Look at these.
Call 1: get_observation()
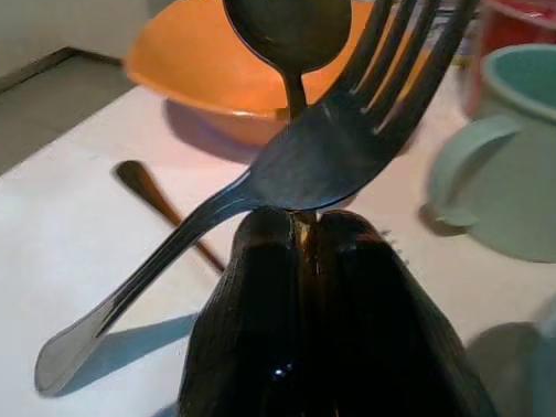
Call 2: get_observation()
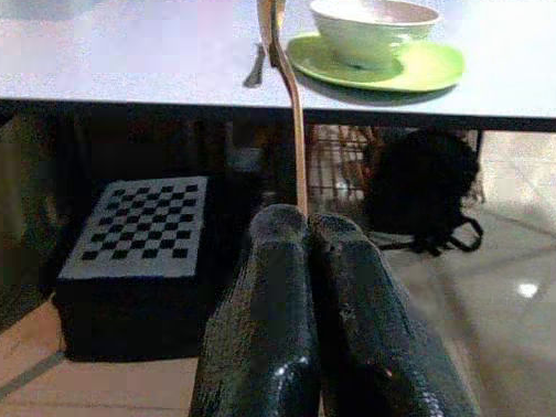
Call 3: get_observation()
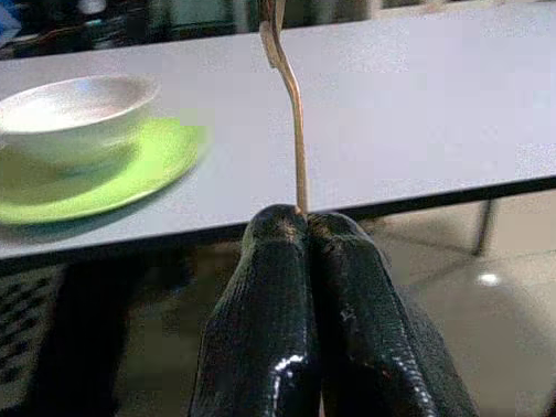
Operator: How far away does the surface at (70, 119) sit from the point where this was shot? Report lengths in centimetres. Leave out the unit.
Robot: 43.4
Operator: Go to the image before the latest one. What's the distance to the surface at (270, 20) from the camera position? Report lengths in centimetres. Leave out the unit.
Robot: 12.0
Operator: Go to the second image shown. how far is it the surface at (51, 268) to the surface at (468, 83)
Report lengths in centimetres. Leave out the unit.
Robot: 80.1
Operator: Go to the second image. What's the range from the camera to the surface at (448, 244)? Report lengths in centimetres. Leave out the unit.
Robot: 124.3
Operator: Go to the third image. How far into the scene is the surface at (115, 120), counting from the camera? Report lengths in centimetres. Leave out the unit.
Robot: 37.3
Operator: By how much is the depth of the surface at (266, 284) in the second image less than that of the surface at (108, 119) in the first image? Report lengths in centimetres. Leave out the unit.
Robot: 24.2
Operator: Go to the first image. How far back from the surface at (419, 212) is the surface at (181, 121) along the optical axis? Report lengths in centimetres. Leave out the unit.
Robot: 6.5
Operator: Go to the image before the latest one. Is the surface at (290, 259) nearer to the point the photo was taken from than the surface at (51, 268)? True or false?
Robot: True
